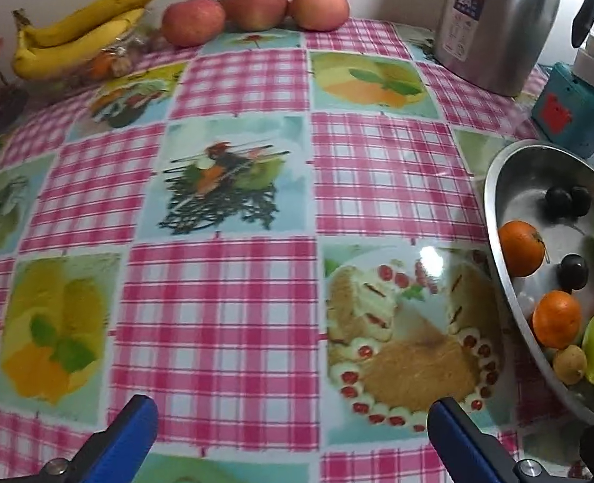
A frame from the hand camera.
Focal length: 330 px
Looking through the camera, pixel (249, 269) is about 19.0 cm away.
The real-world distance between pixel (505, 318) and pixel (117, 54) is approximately 45.4 cm.
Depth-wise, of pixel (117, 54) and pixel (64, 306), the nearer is pixel (64, 306).
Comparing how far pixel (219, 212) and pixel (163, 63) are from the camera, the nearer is pixel (219, 212).
